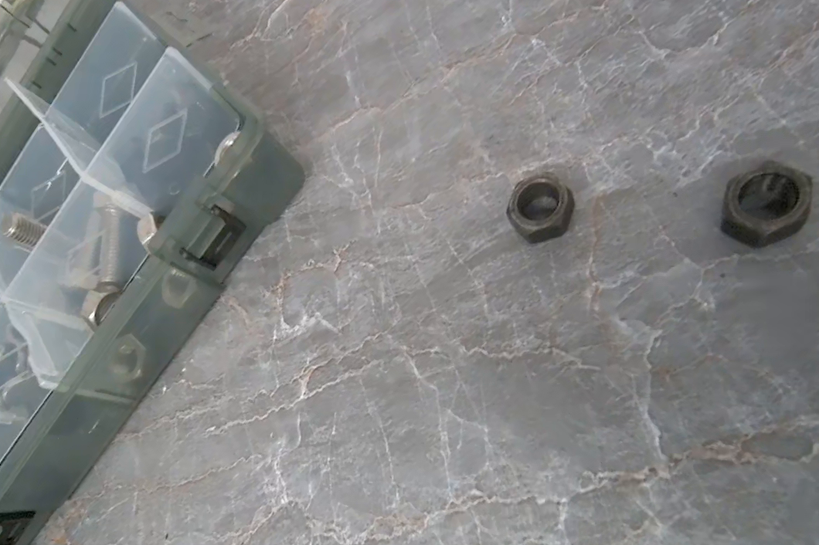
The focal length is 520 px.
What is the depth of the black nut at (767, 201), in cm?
14.7
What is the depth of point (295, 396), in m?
0.24
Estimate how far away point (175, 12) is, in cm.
34.9
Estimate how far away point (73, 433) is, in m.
0.26
